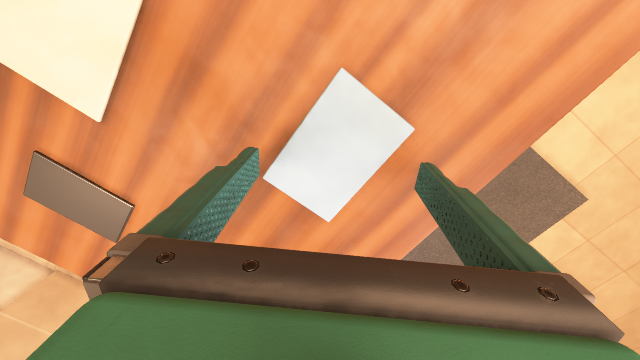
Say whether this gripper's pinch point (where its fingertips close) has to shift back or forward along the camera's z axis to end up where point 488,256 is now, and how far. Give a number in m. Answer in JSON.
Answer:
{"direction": "back", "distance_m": 0.095}

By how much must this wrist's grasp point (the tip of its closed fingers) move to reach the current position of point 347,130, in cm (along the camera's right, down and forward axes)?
(0.9, -3.3, 1.0)

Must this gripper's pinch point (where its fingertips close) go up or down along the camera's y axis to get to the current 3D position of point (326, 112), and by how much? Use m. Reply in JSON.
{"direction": "up", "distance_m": 0.047}

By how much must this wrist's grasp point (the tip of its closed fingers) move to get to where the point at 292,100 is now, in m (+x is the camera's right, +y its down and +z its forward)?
(-0.038, -0.057, 0.005)

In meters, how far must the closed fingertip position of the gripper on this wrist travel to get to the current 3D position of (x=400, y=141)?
0.061

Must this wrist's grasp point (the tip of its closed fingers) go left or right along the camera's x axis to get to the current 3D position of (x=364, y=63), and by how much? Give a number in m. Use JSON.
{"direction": "right", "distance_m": 0.020}

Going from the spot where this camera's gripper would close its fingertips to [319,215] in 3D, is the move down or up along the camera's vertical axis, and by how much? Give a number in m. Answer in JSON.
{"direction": "down", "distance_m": 0.045}

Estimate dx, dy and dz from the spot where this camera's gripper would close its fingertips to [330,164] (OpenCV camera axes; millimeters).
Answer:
(-5, -5, 23)

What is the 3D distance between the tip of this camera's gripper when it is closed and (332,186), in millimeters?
36

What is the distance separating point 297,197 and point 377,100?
11.4cm

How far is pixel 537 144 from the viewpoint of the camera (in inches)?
40.41

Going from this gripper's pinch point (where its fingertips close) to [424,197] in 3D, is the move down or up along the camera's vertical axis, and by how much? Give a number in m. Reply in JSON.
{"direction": "down", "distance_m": 0.022}

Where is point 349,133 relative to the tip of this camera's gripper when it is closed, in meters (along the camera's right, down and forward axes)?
(0.011, -0.031, 0.011)

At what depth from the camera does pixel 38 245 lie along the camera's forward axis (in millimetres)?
293

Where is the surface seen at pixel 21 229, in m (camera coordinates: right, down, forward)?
(-0.334, 0.055, 0.285)

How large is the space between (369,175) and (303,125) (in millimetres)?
75

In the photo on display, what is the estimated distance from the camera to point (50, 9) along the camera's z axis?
0.626ft

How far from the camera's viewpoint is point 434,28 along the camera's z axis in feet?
0.612

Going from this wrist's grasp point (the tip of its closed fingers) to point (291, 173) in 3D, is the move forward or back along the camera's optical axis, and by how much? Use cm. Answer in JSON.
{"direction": "forward", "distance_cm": 2.9}
